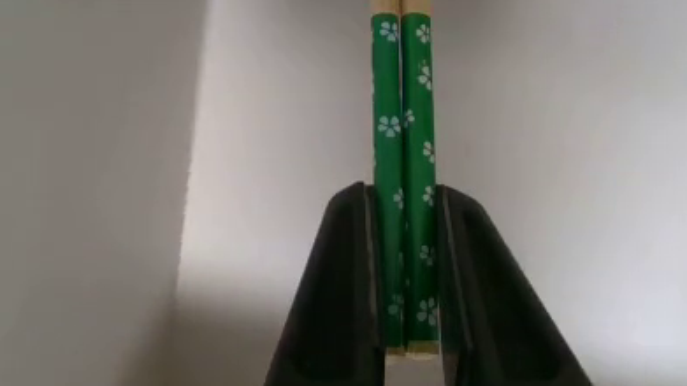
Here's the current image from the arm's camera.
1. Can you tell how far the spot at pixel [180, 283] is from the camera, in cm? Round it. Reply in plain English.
The spot at pixel [180, 283] appears at a camera distance of 28 cm.
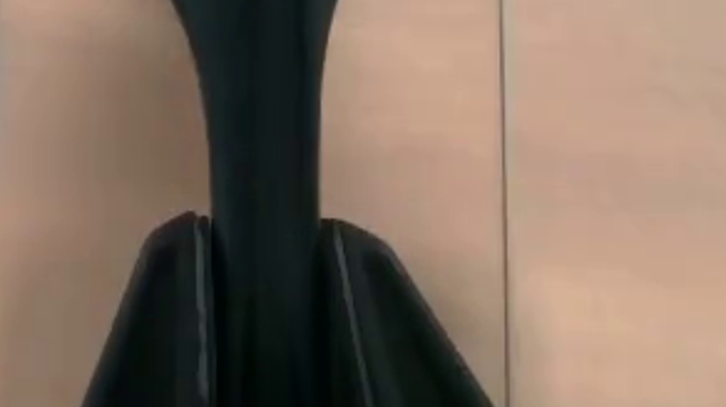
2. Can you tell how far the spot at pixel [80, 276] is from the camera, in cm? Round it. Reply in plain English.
The spot at pixel [80, 276] appears at a camera distance of 19 cm.
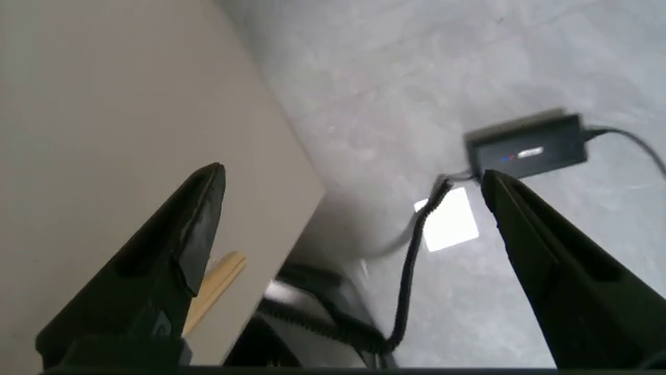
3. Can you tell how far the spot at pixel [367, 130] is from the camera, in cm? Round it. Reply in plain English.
The spot at pixel [367, 130] appears at a camera distance of 73 cm.
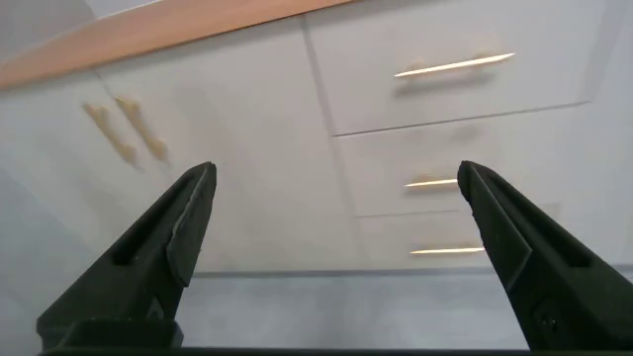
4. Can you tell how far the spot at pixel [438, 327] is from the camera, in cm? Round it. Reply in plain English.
The spot at pixel [438, 327] appears at a camera distance of 82 cm.
